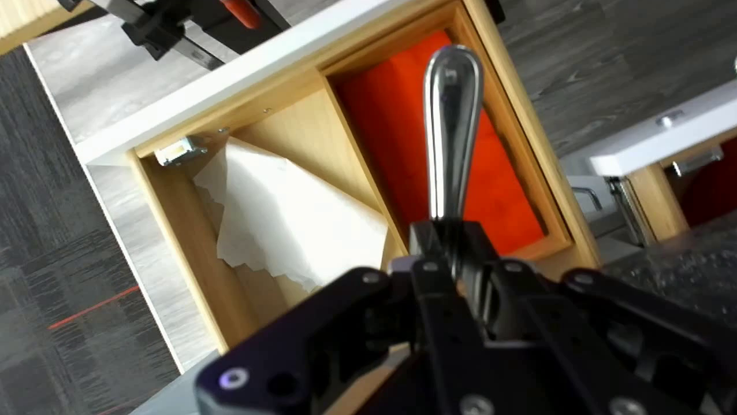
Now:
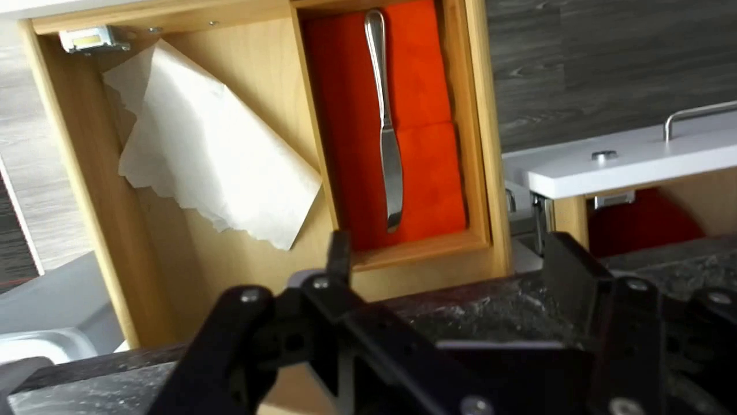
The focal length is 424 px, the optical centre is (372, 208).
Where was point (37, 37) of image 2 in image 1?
[140, 161]
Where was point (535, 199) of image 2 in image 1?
[611, 186]
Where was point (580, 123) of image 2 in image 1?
[664, 107]
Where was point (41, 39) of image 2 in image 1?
[143, 161]
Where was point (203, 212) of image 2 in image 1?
[292, 276]
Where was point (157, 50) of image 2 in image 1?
[228, 146]
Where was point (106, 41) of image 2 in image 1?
[188, 148]
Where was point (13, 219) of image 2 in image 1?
[156, 331]
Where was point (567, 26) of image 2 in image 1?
[614, 17]
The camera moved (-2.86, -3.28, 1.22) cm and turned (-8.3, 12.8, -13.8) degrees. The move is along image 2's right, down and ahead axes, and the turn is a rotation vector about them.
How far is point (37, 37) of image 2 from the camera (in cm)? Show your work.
In image 1: (140, 161)
Lens distortion: small
Without the rotation = (140, 161) rotated by (8.3, -12.8, 13.8) degrees = (16, 4)
Shift in y = 4 - 37 = -33 px
Pixels from centre = 4 - 208 = -204 px
Depth = (focal length · move down - pixels from centre · move ahead) / shift = (424 · (-3.28) - (-204) · 1.22) / (-33) = (-1390.72 - (-248.88)) / (-33) = -1141.84 / (-33) = 34.6 cm
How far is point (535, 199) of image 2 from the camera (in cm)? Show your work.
In image 1: (611, 186)
Lens distortion: small
Without the rotation = (611, 186) rotated by (8.3, -12.8, 13.8) degrees = (506, 171)
Shift in x = 506 - 535 = -29 px
Pixels from centre = 506 - 372 = 134 px
Depth = (focal length · move right - pixels from centre · move ahead) / shift = (424 · (-2.86) - 134 · 1.22) / (-29) = (-1212.64 - 163.48) / (-29) = -1376.12 / (-29) = 47.5 cm
